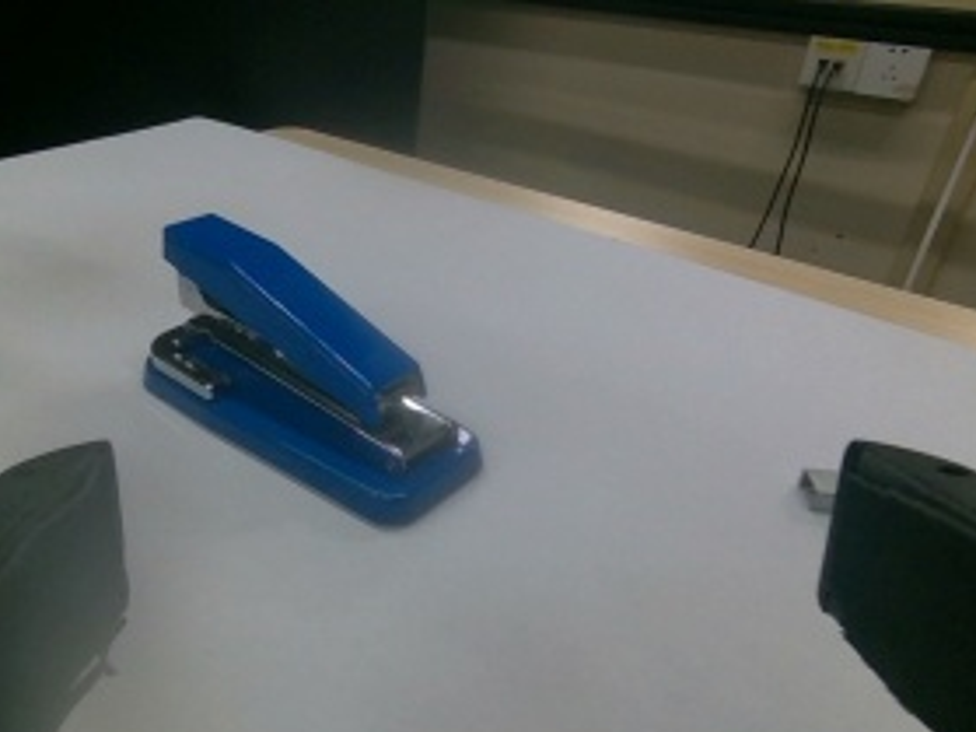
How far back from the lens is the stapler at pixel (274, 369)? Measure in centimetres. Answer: approx. 26.1 cm
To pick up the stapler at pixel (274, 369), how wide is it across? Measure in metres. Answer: approx. 0.057 m
